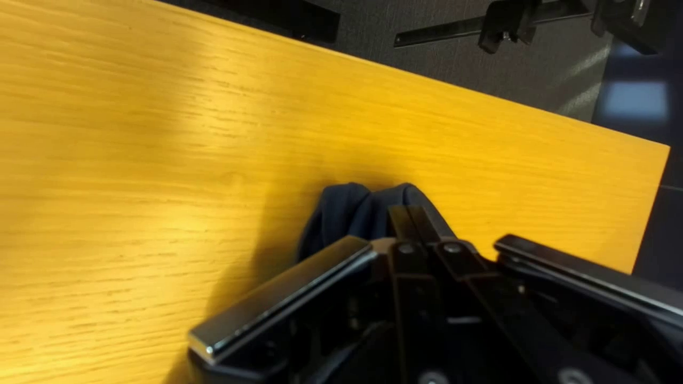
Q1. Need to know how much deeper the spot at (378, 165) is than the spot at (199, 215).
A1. about 49 mm

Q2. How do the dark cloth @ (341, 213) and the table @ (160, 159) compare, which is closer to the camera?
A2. the table

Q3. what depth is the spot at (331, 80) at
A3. about 207 mm

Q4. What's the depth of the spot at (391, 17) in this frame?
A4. about 1036 mm

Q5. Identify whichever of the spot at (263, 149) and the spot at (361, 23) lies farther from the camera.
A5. the spot at (361, 23)

